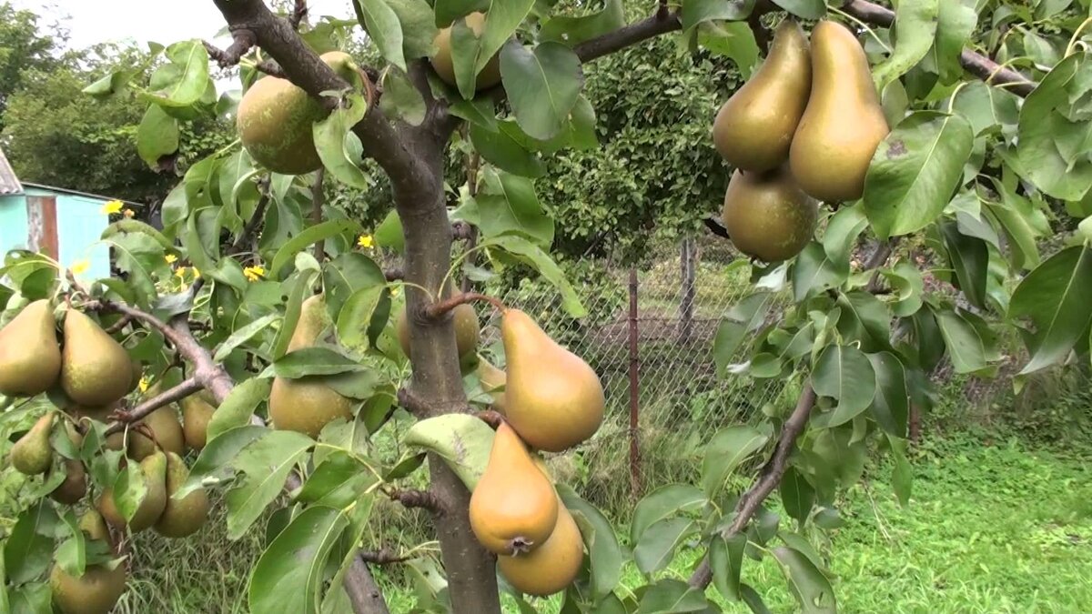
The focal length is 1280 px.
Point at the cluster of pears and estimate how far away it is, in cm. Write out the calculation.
Location: (796, 137)
Opposite edges: (754, 256), (840, 25)
Size in the image = sqrt((840 - 754)^2 + (256 - 25)^2) = 246 px
True size ≈ 16.0 cm
Depth = focal length * true size / size in the image = 1280 * 16.0 / 246 = 83.3 cm
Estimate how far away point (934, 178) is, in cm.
74.5
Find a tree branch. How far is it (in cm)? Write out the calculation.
Location: (763, 478)
Opposite edges: (698, 588), (813, 391)
Size in the image = sqrt((813 - 698)^2 + (588 - 391)^2) = 228 px
True size ≈ 21.6 cm
Depth = focal length * true size / size in the image = 1280 * 21.6 / 228 = 121.3 cm
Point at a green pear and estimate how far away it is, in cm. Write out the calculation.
Location: (93, 363)
Opposite edges: (71, 309), (109, 404)
Size in the image = sqrt((109 - 71)^2 + (404 - 309)^2) = 102 px
True size ≈ 8.5 cm
Depth = focal length * true size / size in the image = 1280 * 8.5 / 102 = 106.7 cm
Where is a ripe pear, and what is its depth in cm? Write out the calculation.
Location: (836, 118)
Opposite edges: (832, 201), (843, 26)
Size in the image = sqrt((843 - 832)^2 + (201 - 26)^2) = 175 px
True size ≈ 10.8 cm
Depth = focal length * true size / size in the image = 1280 * 10.8 / 175 = 79.0 cm
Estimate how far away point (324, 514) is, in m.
0.849
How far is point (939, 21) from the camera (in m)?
0.784
